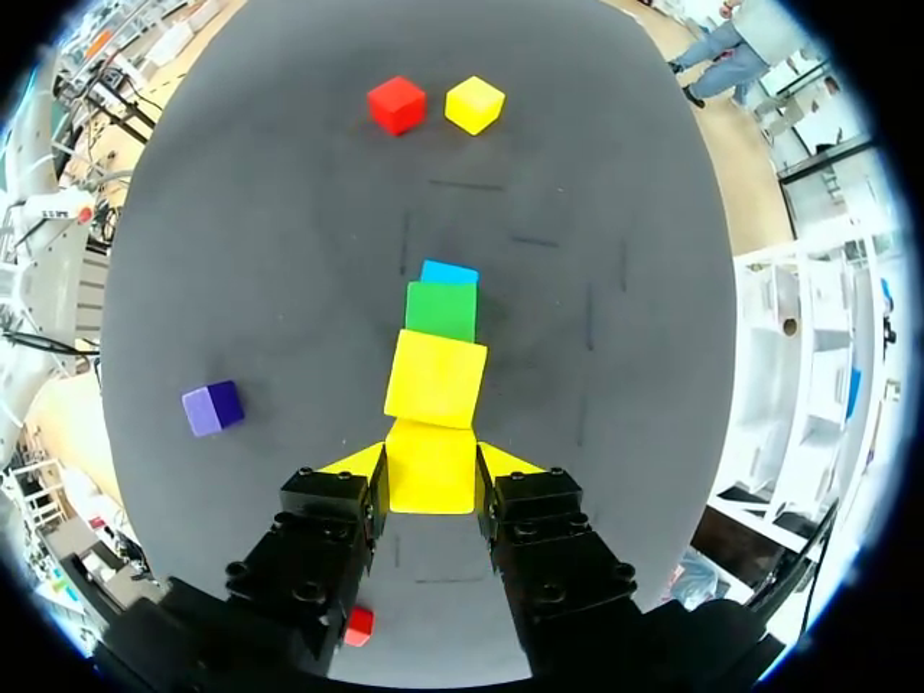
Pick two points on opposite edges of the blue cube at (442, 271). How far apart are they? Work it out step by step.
Physical span ≈ 3.0 cm
Edges: (422, 270), (478, 275)
Span in the image = √((478 - 422)² + (275 - 270)²) = 56 px
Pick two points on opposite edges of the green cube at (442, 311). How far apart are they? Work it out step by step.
Physical span ≈ 3.0 cm
Edges: (406, 310), (475, 312)
Span in the image = √((475 - 406)² + (312 - 310)²) = 69 px
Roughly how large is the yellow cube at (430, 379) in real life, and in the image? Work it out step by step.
Physical span ≈ 3.0 cm
Edges: (392, 371), (478, 389)
Span in the image = √((478 - 392)² + (389 - 371)²) = 88 px
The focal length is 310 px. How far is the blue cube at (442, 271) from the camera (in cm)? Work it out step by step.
Depth = focal length · physical span / span in the image = 310 · 3.0 / 56 = 16.6 cm
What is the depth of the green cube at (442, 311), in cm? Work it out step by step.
Depth = focal length · physical span / span in the image = 310 · 3.0 / 69 = 13.5 cm
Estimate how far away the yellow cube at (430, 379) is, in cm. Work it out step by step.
Depth = focal length · physical span / span in the image = 310 · 3.0 / 88 = 10.6 cm
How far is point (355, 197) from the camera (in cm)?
18.5
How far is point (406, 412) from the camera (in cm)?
10.1
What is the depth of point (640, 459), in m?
0.199
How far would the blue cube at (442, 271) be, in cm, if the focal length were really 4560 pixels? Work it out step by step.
Depth = focal length · physical span / span in the image = 4560 · 3.0 / 56 = 244.3 cm
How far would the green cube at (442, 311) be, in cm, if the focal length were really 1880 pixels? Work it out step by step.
Depth = focal length · physical span / span in the image = 1880 · 3.0 / 69 = 81.7 cm
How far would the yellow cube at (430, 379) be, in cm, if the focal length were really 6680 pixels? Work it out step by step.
Depth = focal length · physical span / span in the image = 6680 · 3.0 / 88 = 227.7 cm
